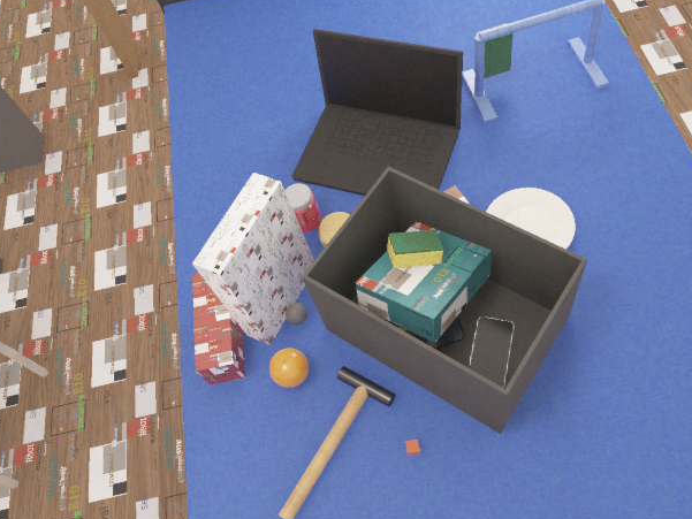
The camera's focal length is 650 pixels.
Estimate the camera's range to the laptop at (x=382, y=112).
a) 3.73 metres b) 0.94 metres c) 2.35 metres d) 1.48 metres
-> d
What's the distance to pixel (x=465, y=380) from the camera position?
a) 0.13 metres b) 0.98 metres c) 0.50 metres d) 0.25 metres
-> b
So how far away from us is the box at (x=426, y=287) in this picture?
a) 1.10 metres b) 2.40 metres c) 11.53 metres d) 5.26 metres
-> a
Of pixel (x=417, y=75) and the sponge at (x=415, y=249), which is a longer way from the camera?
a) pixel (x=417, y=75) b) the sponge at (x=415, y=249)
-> a
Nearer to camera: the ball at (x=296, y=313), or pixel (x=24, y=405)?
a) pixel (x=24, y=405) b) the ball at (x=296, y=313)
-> b
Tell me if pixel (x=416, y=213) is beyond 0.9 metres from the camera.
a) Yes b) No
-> a
